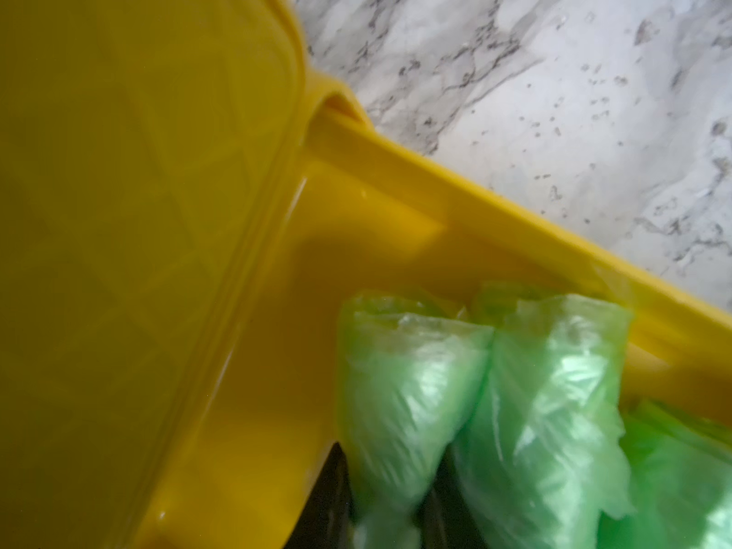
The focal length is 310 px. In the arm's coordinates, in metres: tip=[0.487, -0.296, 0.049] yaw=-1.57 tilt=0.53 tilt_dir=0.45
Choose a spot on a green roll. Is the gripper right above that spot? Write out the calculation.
Green roll: at (392, 404)
Going straight down, the gripper lands at: (379, 453)
Error right in the image ≈ 0.009 m
Error up in the image ≈ 0.024 m
Image right, in the arm's axes = (cos(yaw), sin(yaw)) = (cos(-1.57), sin(-1.57)) = (0.001, -1.000)
Image up, in the arm's axes = (-sin(yaw), cos(yaw)) = (1.000, 0.001)
Move = error right × image right + error up × image up = 0.009 × (0.001, -1.000) + 0.024 × (1.000, 0.001) = (0.024, -0.009) m
Target = tip + move = (0.487, -0.296) + (0.024, -0.009) = (0.511, -0.305) m
Distance to move = √(0.024² + (-0.009)²) = 0.026 m
Lined up (within 0.02 m)? 0.026 ≥ 0.02, so no
